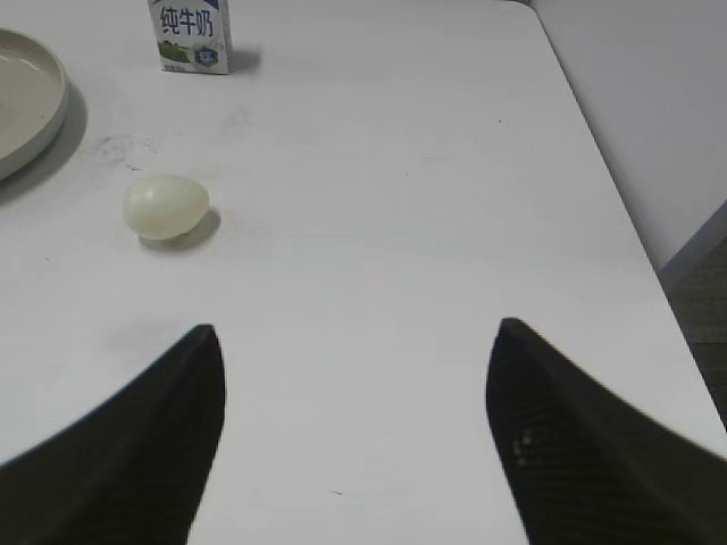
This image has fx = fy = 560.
1. How far is the pale ball at [166, 207] from my fingertips?
Approx. 12 in.
